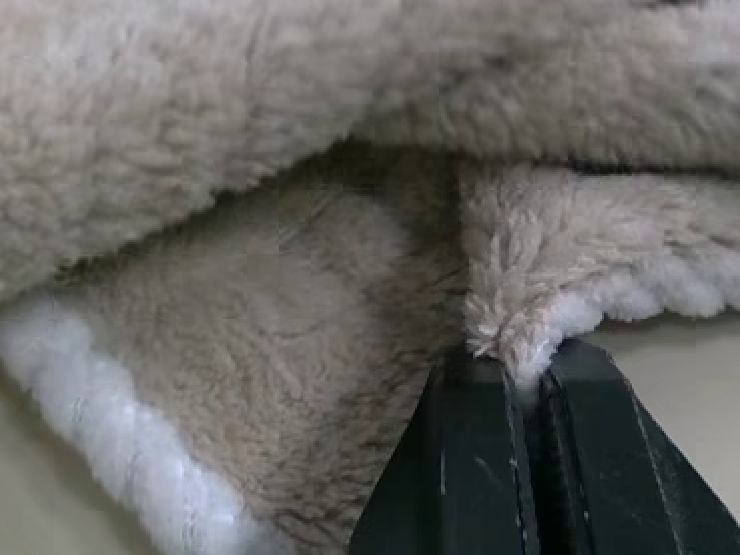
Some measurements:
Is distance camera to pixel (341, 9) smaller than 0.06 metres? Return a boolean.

False

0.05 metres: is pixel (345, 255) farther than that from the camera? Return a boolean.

True

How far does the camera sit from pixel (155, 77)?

About 0.078 metres.

